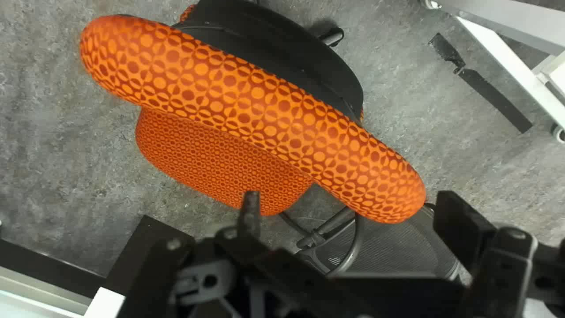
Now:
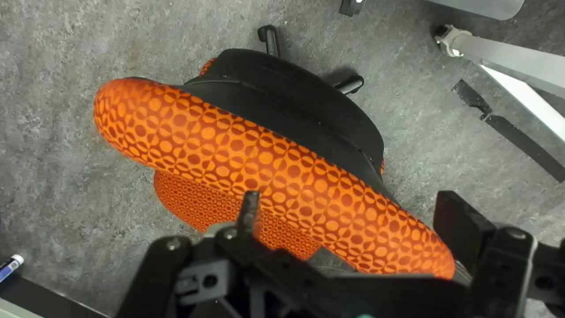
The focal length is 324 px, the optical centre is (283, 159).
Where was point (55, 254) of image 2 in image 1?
[34, 215]
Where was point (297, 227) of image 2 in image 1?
[287, 159]
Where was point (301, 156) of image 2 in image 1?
[290, 92]
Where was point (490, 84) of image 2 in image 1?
[465, 38]
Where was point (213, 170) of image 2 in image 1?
[207, 106]
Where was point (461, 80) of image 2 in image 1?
[437, 34]
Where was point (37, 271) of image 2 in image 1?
[16, 233]
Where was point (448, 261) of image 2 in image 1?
[420, 189]
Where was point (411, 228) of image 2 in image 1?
[390, 158]
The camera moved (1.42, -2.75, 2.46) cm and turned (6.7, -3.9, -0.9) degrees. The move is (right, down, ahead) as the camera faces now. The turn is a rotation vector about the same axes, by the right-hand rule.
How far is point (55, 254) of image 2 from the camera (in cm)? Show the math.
Match in image 1: (34, 215)
Lens distortion: small
Without the rotation = (34, 215) rotated by (-6.7, 3.9, 0.9) degrees = (60, 248)
Parallax in y = 248 − 254 = -6 px, too small to triangulate
Depth by eye ≈ 173.3 cm
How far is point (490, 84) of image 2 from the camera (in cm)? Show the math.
Match in image 1: (465, 38)
Lens distortion: small
Without the rotation = (465, 38) rotated by (-6.7, 3.9, 0.9) degrees = (490, 79)
Parallax in y = 79 − 84 = -5 px, too small to triangulate
Depth by eye ≈ 111.2 cm
